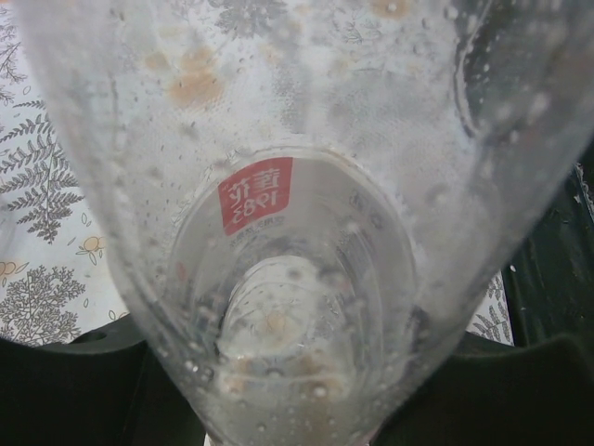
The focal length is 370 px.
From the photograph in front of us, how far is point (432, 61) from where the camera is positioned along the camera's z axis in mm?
307

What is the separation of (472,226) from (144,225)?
0.224 metres

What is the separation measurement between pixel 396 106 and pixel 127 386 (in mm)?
283

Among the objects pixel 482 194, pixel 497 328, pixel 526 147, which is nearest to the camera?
pixel 497 328

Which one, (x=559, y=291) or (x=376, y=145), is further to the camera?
(x=376, y=145)

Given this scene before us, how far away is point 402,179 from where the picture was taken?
271 millimetres

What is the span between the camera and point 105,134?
26.2cm

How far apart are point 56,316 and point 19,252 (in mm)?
57

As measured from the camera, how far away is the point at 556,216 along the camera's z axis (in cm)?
25.3

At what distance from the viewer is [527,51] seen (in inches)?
12.22

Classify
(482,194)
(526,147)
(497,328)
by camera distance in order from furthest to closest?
(526,147) → (482,194) → (497,328)

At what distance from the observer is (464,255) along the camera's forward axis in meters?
0.238

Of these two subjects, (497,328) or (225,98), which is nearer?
(497,328)

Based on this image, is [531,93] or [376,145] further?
[531,93]

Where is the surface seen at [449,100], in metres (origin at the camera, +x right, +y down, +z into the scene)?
(0.131, -0.103, 0.297)

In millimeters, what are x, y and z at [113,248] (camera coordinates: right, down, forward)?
(-118, 15, 242)

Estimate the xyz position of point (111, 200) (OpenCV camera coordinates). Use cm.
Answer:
(-12.4, -1.8, 25.2)

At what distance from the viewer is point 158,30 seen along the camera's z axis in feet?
0.916

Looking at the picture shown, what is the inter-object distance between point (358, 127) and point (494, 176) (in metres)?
0.114

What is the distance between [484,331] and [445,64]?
22.0 centimetres

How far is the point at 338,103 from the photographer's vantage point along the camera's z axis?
0.286 m

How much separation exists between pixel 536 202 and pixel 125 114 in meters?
0.311

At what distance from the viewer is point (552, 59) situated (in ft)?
1.013
